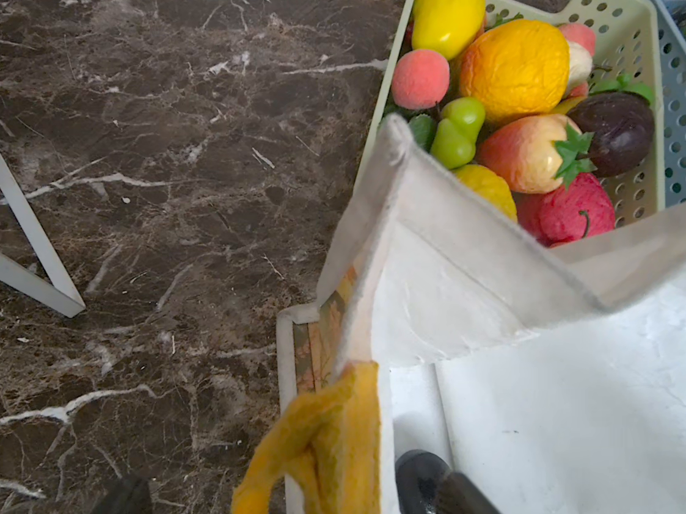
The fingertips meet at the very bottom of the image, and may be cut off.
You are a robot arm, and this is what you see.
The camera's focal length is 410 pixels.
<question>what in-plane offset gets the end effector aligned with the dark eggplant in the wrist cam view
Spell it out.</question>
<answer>right: twenty-four centimetres, up: five centimetres</answer>
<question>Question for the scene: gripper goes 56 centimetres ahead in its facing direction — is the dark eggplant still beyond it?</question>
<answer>no</answer>
